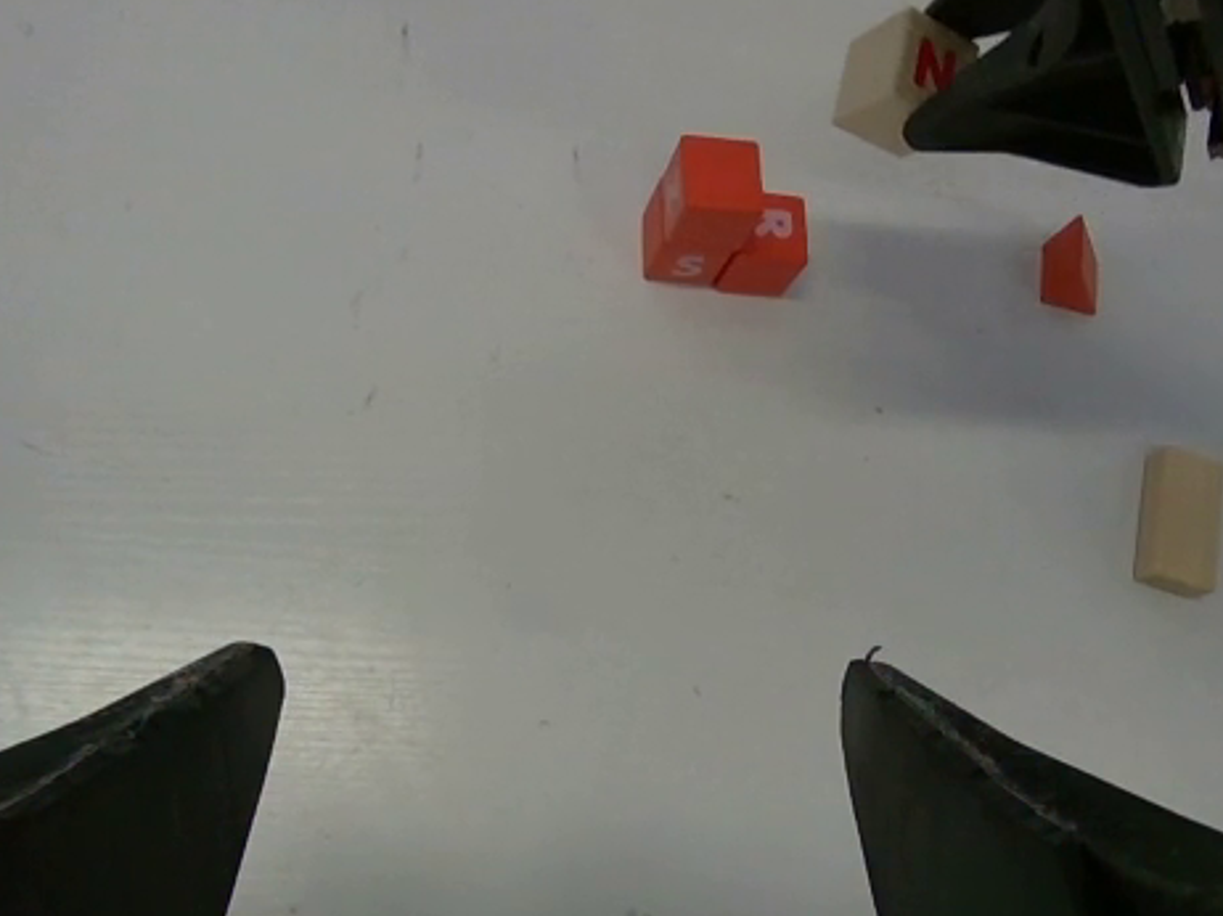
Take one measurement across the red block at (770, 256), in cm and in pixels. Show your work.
True span ≈ 4.1 cm
Edges: (749, 294), (802, 200)
Span in the image = √((802 − 749)² + (294 − 200)²) = 108 px
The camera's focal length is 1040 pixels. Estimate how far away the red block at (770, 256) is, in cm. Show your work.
Distance from the camera = focal length × true span / span in the image = 1040 × 4.1 / 108 = 39.5 cm
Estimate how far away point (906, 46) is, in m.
0.308
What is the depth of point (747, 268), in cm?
40.7
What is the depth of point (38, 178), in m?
0.378
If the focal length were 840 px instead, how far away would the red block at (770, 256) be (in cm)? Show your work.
Distance from the camera = focal length × true span / span in the image = 840 × 4.1 / 108 = 31.9 cm
